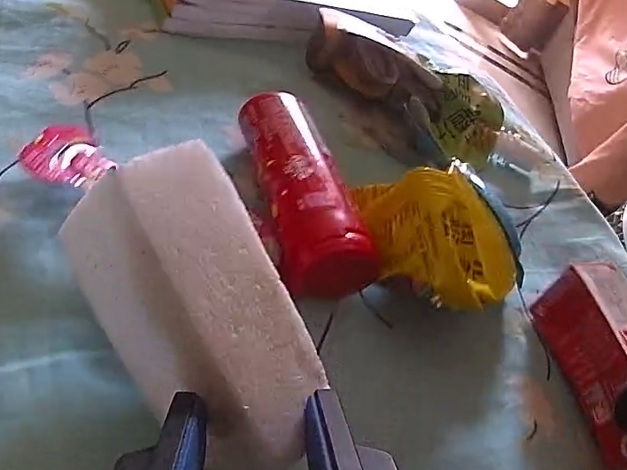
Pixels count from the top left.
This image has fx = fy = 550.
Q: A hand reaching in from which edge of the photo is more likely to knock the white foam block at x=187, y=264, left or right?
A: left
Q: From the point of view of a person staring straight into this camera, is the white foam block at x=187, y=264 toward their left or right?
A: right
